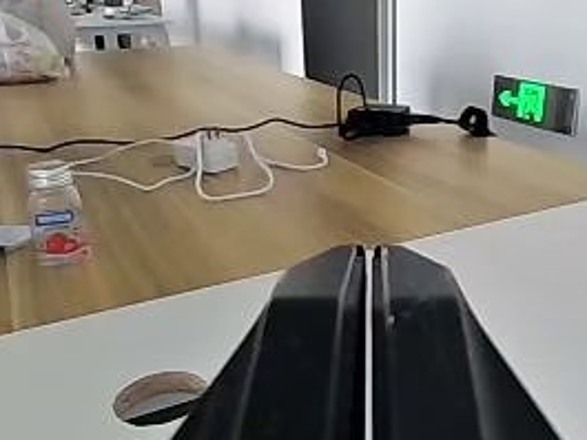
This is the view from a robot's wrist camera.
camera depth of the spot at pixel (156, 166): 80.7 cm
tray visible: No
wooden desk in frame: Yes
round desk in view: No
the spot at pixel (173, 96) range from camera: 118.9 cm
